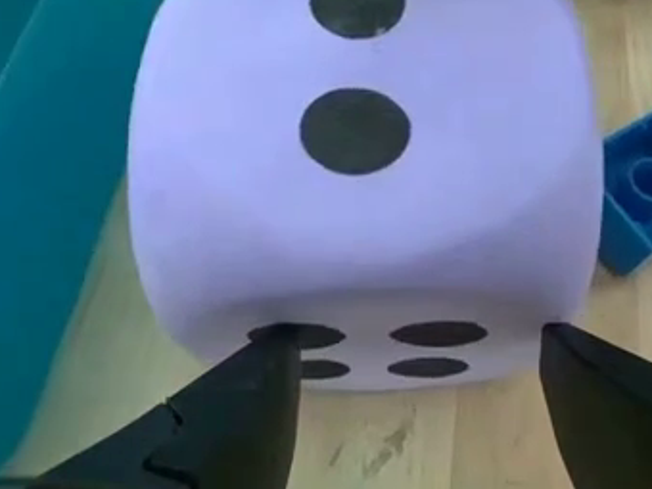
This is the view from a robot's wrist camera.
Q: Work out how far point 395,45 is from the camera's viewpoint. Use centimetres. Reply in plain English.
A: It's 10.1 centimeters away.
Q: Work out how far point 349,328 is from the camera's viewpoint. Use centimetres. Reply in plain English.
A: It's 10.6 centimeters away.
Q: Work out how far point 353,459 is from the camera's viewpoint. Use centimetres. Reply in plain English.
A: It's 15.4 centimeters away.
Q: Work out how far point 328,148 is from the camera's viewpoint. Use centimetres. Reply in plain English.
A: It's 9.4 centimeters away.
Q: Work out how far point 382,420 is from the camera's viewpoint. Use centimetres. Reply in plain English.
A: It's 15.7 centimeters away.
